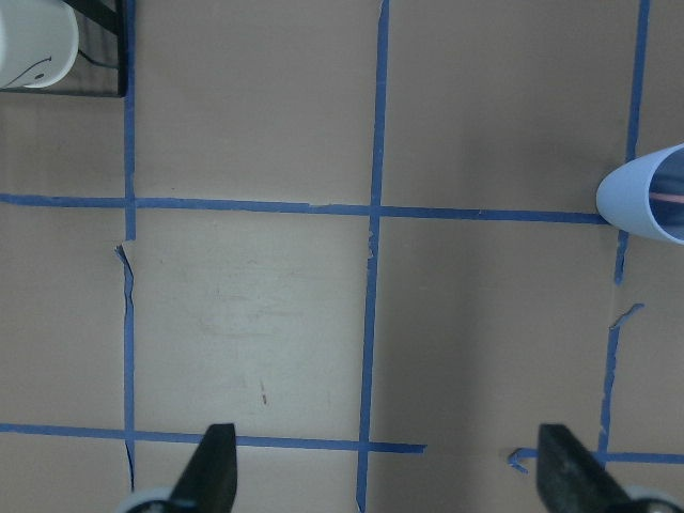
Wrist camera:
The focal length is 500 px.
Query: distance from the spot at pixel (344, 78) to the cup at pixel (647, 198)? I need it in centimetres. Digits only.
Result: 28.0
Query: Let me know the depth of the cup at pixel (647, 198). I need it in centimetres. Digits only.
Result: 37.8
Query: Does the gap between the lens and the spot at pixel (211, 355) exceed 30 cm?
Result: Yes
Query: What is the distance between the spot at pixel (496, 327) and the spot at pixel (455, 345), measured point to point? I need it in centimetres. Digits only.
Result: 4.4
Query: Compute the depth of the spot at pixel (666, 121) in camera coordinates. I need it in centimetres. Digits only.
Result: 47.0
